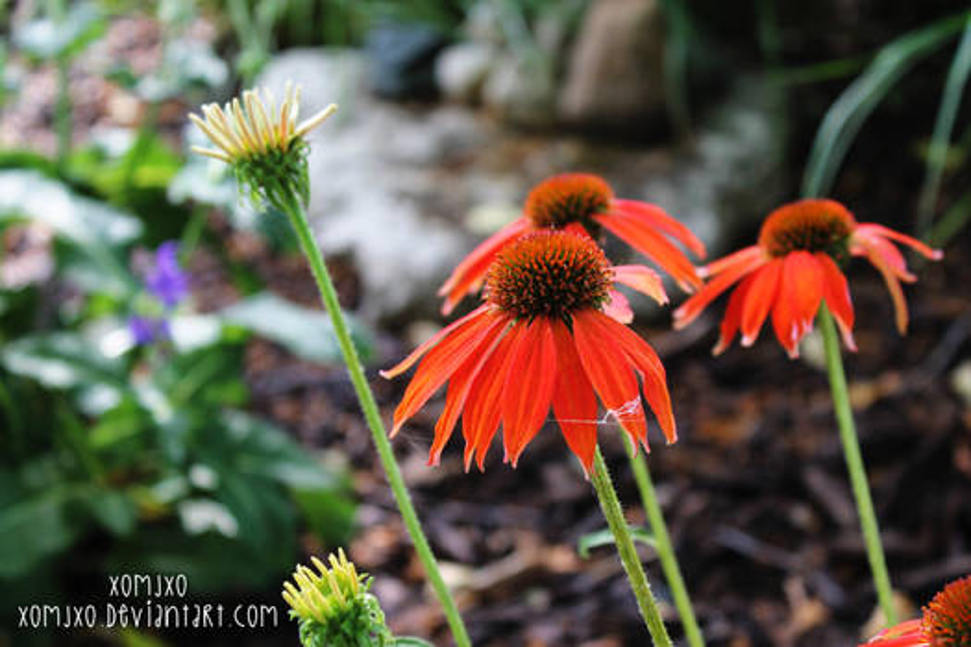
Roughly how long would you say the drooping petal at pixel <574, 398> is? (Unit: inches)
1.5 in end to end.

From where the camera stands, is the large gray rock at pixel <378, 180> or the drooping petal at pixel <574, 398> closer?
Should be the drooping petal.

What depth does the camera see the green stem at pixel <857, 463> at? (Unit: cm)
Roughly 40.0 cm.

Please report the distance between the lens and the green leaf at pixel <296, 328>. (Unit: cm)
73.7 cm from the camera.

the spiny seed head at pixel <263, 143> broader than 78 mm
No

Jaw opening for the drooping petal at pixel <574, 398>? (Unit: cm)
1.1 cm or so.

